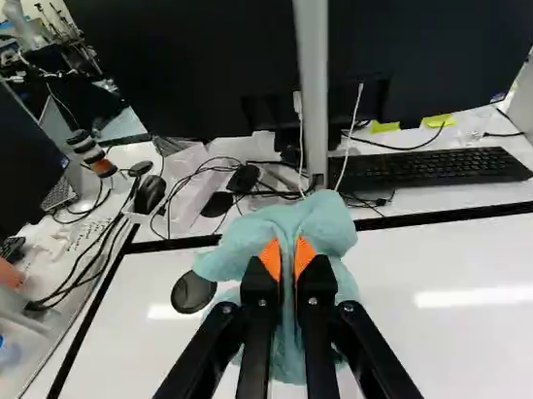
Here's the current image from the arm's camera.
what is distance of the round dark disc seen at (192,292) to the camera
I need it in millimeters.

Roughly 424 millimeters from the viewpoint.

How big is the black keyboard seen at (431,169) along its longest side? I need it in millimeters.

Approximately 389 millimeters.

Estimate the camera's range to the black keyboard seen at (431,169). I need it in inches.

Around 20.5 inches.

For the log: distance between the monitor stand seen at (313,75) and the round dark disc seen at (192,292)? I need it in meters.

They're about 0.408 meters apart.

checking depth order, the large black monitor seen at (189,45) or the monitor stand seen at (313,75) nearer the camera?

the monitor stand

